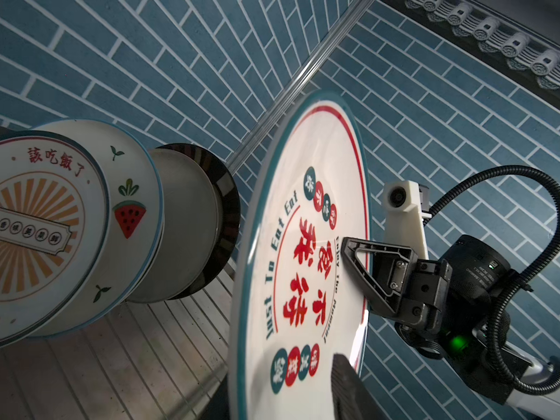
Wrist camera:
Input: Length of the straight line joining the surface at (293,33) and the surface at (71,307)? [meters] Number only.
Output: 0.735
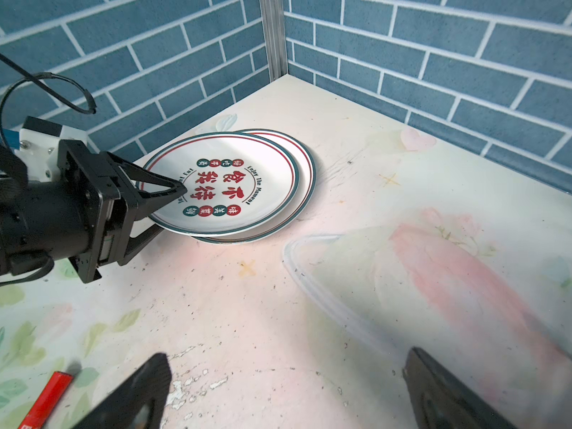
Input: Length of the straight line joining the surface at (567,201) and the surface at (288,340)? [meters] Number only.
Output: 0.361
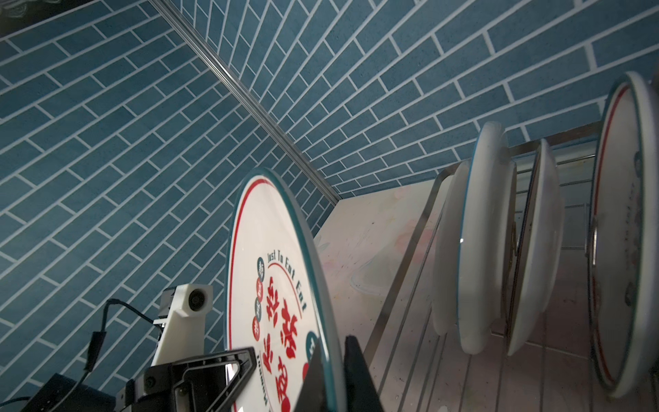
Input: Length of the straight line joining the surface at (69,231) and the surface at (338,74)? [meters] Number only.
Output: 0.706
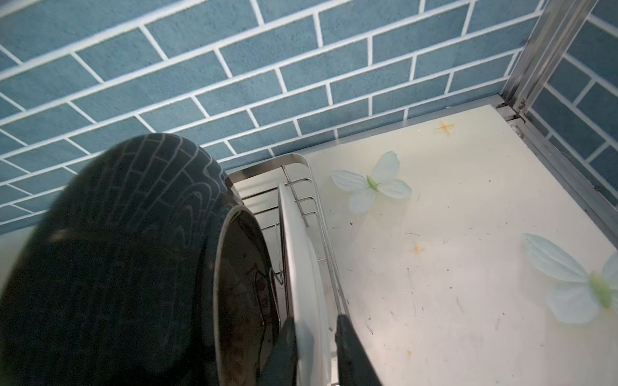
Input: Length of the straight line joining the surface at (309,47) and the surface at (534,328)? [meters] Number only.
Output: 0.373
